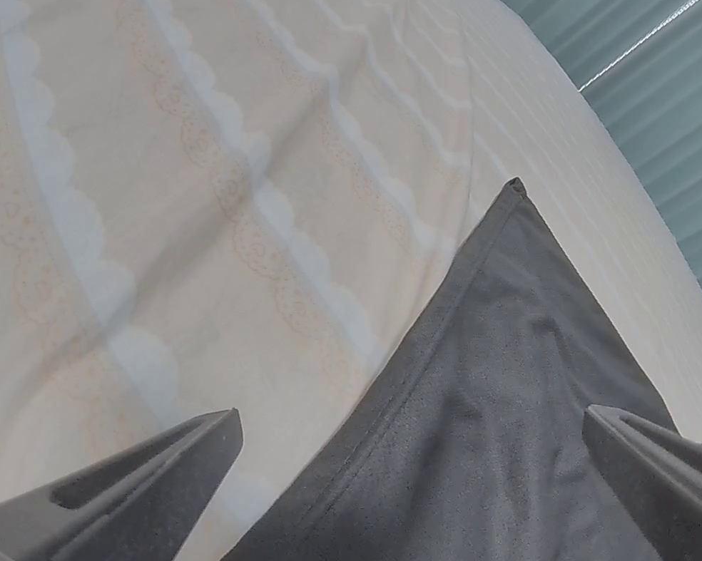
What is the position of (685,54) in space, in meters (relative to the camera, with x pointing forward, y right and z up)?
(0.857, 1.208, 0.812)

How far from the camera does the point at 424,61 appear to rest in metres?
0.308

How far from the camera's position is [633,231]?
0.546 meters

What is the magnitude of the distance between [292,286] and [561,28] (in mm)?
1634

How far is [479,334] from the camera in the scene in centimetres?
18.6

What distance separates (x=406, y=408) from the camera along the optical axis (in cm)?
14.5

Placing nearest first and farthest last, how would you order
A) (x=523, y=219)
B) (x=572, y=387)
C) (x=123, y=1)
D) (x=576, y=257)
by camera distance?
(x=123, y=1) < (x=572, y=387) < (x=523, y=219) < (x=576, y=257)

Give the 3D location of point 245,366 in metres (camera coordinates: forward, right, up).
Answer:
(0.128, -0.037, -0.030)

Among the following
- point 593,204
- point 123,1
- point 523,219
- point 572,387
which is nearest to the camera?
point 123,1

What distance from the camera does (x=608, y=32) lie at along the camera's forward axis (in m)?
1.011

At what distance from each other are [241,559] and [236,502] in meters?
0.018

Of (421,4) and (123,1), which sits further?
(421,4)

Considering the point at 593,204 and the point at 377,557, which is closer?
the point at 377,557

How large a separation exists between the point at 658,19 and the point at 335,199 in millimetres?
1600

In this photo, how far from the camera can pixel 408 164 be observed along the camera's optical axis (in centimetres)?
22.3

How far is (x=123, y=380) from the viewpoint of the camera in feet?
0.347

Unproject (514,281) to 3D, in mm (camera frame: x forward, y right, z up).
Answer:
(226, 105, -2)

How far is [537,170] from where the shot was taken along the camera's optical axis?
1.159 ft

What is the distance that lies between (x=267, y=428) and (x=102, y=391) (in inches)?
2.11

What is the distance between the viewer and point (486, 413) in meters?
0.167

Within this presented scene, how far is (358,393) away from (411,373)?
0.024 metres

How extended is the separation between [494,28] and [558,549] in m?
0.805

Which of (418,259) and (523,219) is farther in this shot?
(523,219)
